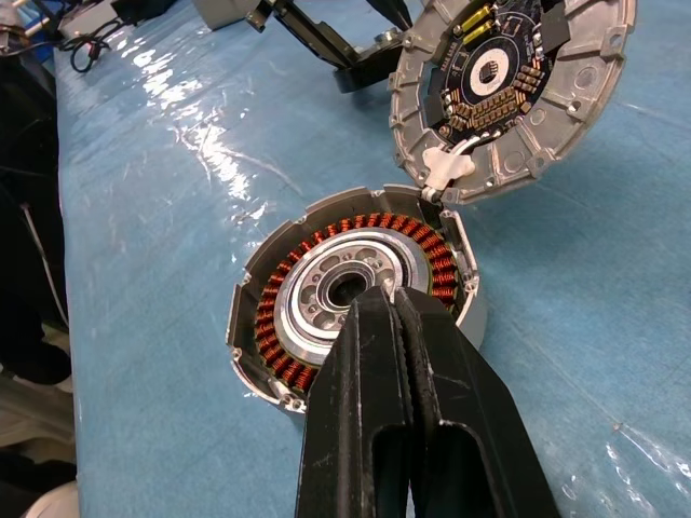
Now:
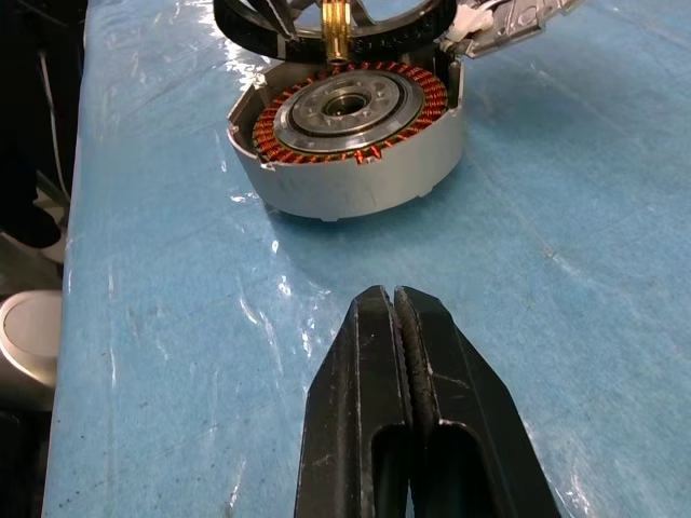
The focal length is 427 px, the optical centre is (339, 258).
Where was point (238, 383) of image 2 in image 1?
out of view
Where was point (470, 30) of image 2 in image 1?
[451, 177]
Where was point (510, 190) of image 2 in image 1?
[542, 340]
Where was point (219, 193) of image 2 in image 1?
[229, 390]
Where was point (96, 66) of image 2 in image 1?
[76, 237]
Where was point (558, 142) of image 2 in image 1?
[576, 266]
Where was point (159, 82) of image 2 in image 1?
[140, 248]
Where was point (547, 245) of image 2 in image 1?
[609, 413]
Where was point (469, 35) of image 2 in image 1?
[451, 182]
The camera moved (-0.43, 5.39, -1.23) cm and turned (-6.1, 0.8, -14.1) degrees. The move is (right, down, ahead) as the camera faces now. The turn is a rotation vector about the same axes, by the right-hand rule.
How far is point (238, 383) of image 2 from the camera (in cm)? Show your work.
Same point in image 1: out of view, so can't triangulate
Depth by eye ≈ 13.6 cm
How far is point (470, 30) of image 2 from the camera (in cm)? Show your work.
Same point in image 1: (451, 177)
Lens distortion: small
With the camera's turn undone = (451, 177) rotated by (6.1, -0.8, 14.1) degrees = (469, 160)
Parallax in y = 160 − 30 = 130 px
Pixels from centre = 160 − 258 = -98 px
Depth = (focal length × move down − pixels from centre × move ahead) ÷ parallax = (427 × 5.39 − (-98) × (-1.23)) ÷ 130 = (2301.53 − 120.54) ÷ 130 = 2180.99 ÷ 130 = 16.8 cm
